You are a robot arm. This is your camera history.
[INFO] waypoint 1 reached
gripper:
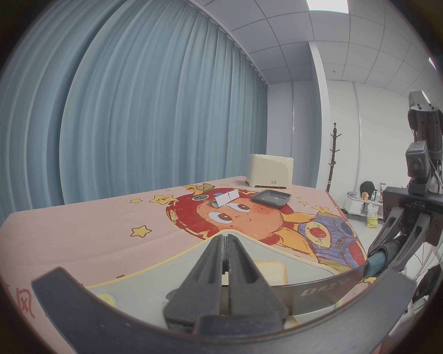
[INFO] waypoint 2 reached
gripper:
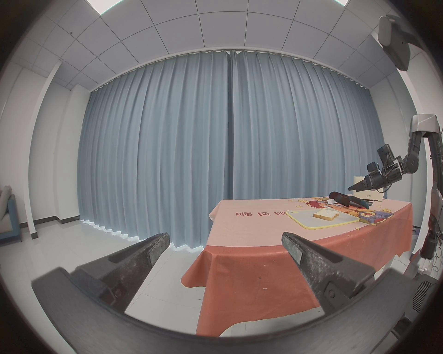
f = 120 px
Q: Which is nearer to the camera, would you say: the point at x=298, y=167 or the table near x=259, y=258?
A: the table near x=259, y=258
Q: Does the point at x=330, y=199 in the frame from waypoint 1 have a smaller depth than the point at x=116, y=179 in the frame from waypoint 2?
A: yes
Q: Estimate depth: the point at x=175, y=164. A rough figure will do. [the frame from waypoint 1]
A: 39 inches
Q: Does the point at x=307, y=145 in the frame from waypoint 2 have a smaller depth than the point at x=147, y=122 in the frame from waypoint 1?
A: no
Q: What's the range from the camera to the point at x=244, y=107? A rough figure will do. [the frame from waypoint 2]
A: 51 inches
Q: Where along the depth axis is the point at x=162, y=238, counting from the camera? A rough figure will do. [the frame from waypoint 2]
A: 3 inches
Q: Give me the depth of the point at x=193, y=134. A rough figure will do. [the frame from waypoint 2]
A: 52 inches
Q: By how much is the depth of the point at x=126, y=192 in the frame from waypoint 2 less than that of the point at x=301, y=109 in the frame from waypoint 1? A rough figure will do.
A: 29 inches
